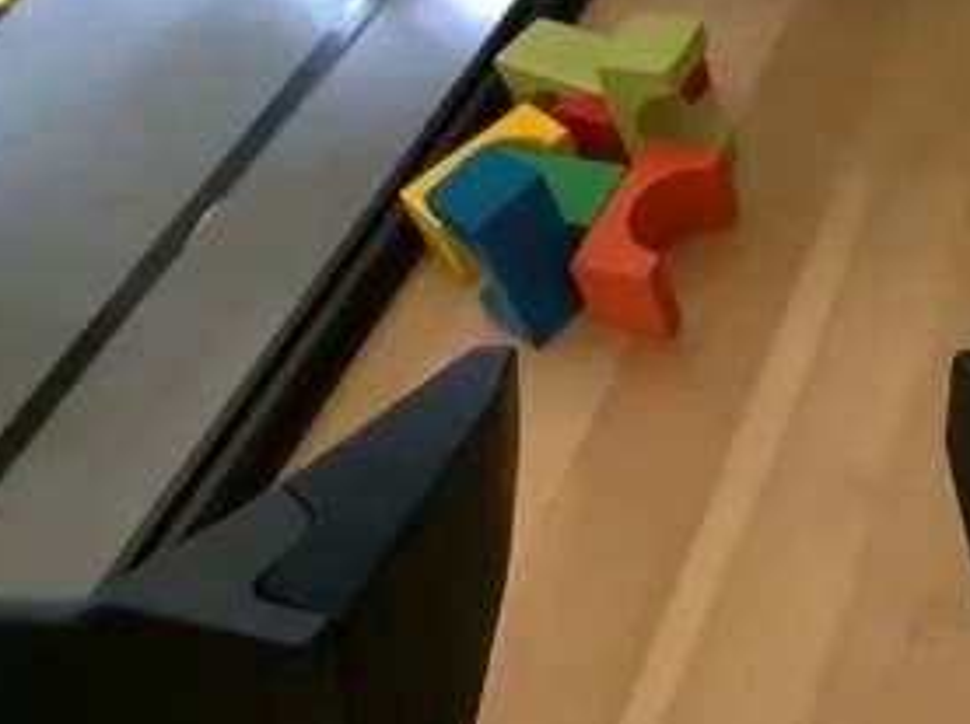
1. Would a person carrying the red block at pixel (x=674, y=204) over to the blue block at pixel (x=495, y=204) have to move it toward the right or the left side of the photo?
Left.
2. Does the blue block at pixel (x=495, y=204) have a width below 2.5 in? True or false?
True.
3. If the yellow block at pixel (x=541, y=127) marks the destination, how far should the red block at pixel (x=674, y=204) travel left/right, up/down and forward/back as the camera sees it?
1.9 in left, 1.1 in up and 1.3 in forward.
